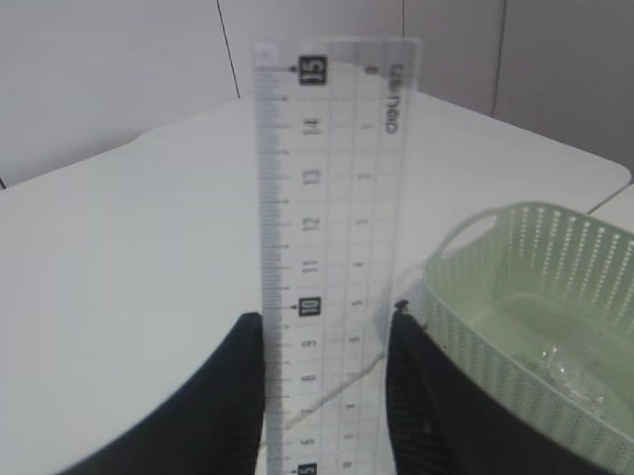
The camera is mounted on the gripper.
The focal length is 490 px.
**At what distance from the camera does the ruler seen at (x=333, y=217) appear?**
0.10 meters

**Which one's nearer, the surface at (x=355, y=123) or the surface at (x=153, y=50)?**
the surface at (x=355, y=123)

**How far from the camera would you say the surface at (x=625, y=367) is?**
0.37 meters

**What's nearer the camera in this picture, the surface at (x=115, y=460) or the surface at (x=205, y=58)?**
the surface at (x=115, y=460)

